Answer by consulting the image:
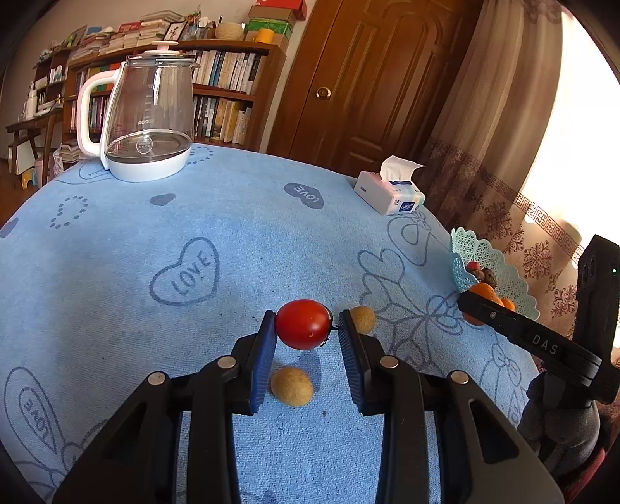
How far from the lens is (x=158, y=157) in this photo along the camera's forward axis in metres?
0.259

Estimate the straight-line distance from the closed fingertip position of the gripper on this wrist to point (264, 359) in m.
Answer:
0.048

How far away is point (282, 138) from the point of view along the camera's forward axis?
118.1 centimetres

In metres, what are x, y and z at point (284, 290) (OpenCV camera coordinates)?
(-0.021, 0.031, 0.211)

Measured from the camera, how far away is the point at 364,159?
121.1 centimetres

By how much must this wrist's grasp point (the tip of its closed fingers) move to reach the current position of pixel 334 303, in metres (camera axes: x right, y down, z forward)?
(0.025, 0.010, 0.086)

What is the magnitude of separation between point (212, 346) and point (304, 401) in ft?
0.239

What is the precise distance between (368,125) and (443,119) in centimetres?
40.7

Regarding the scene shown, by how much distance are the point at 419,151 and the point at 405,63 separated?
0.511m

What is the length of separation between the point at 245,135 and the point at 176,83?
2.773 ft

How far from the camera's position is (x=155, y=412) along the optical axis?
47 millimetres

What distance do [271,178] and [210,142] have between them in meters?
0.875

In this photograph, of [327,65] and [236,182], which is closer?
[236,182]

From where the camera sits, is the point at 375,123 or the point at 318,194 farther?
the point at 375,123

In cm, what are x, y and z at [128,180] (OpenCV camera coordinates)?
(-25.2, -10.6, 25.3)

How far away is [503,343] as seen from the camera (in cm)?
24.3

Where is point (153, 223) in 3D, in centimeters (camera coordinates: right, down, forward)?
(-16.2, -3.4, 21.1)

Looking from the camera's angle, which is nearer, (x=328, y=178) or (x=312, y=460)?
(x=312, y=460)

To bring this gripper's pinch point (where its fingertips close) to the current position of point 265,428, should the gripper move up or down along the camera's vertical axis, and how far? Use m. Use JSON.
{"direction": "down", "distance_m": 0.072}

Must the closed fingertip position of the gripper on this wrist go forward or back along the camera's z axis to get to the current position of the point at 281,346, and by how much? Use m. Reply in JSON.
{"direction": "forward", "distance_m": 0.038}

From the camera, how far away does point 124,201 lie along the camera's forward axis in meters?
0.219

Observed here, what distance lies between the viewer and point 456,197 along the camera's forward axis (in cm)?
82.0

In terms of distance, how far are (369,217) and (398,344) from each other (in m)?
0.232

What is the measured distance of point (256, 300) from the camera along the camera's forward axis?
19.3 centimetres

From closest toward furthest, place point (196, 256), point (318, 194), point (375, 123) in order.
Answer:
point (196, 256) < point (318, 194) < point (375, 123)

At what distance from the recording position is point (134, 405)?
0.156 feet

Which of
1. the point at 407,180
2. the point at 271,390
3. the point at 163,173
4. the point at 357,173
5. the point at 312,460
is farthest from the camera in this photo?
the point at 357,173
